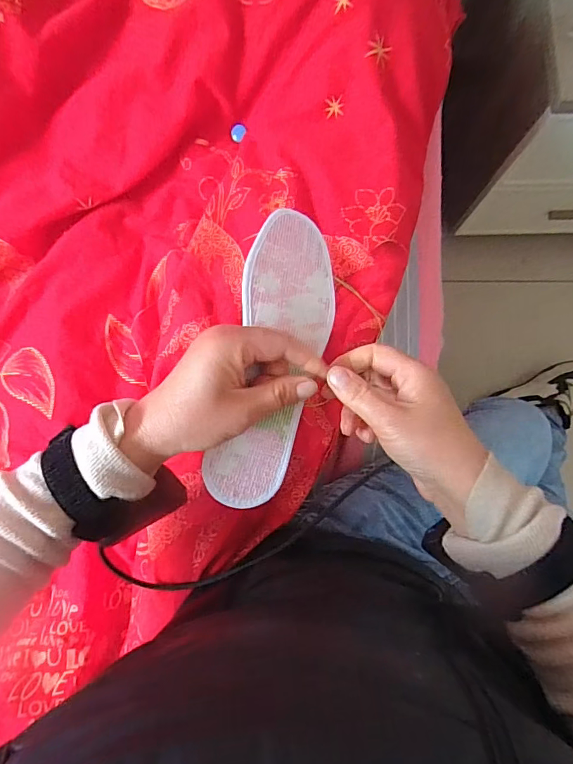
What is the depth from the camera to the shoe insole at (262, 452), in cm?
36.0
